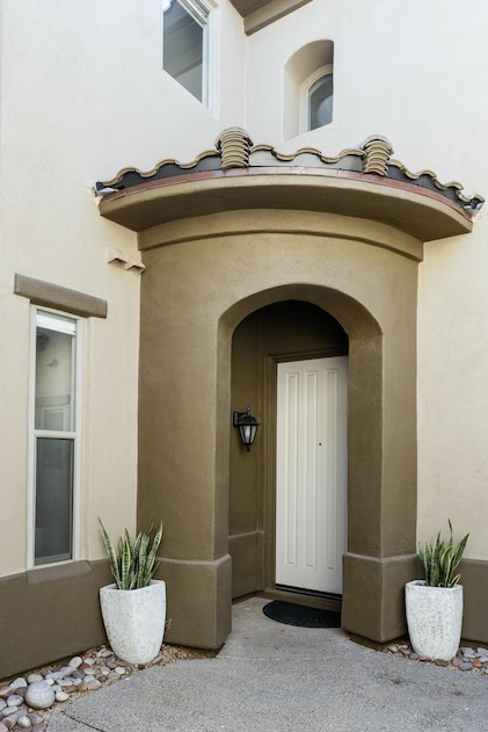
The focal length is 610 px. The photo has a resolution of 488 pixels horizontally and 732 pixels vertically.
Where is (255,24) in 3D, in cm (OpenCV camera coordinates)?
(12, -397, 742)

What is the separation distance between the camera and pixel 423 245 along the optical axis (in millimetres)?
5577

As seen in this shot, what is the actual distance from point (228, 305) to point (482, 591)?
10.1ft

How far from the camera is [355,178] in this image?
4.63m

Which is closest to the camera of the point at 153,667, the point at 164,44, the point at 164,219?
the point at 153,667

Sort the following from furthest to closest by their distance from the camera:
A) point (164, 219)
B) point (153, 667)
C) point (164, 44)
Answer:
point (164, 44) > point (164, 219) > point (153, 667)

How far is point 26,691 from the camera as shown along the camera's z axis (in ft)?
12.1

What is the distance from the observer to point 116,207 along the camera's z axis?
4.83m

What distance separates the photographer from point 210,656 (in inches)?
180

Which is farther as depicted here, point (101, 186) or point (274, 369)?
point (274, 369)

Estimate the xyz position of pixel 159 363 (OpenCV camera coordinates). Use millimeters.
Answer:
(-715, -14, 5069)

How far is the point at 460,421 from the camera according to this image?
206 inches

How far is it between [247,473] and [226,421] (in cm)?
159

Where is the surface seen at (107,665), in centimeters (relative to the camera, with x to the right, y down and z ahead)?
(-100, 219, 423)

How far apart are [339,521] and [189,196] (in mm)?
3445

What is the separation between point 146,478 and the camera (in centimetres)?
501

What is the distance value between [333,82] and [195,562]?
17.2 ft

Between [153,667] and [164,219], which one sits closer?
[153,667]

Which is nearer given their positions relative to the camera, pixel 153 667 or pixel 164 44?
pixel 153 667

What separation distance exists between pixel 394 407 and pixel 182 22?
4.72 m

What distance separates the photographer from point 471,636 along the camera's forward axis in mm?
4917

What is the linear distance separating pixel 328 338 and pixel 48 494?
3.24 m

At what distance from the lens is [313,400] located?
6394mm
